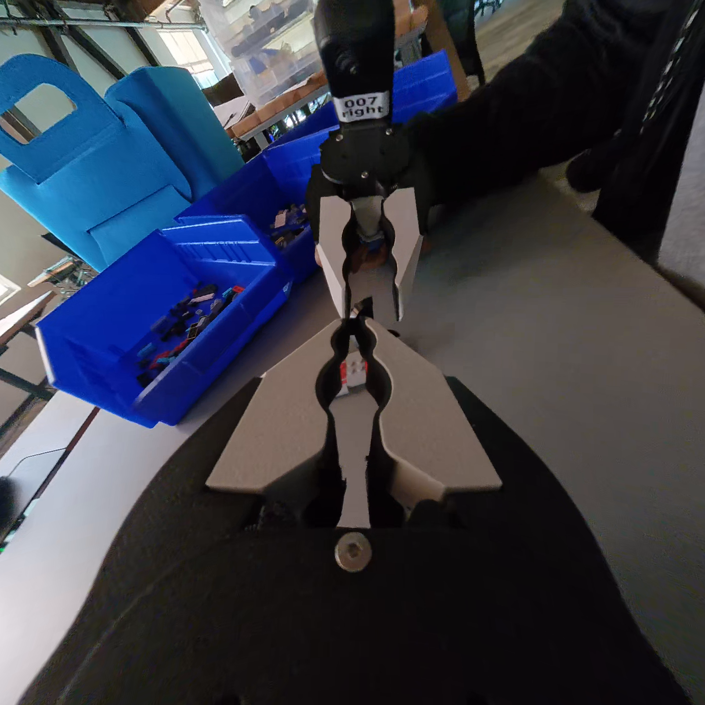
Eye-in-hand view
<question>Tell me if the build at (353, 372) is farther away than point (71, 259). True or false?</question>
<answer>false</answer>
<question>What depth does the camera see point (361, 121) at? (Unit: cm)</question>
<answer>23.4 cm</answer>
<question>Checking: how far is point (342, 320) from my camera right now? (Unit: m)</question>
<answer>0.128 m</answer>
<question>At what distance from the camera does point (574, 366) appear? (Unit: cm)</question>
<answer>17.5 cm</answer>
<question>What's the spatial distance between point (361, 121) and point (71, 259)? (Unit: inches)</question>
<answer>149.4 in</answer>
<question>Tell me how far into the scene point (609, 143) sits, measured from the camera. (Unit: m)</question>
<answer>0.260 m</answer>
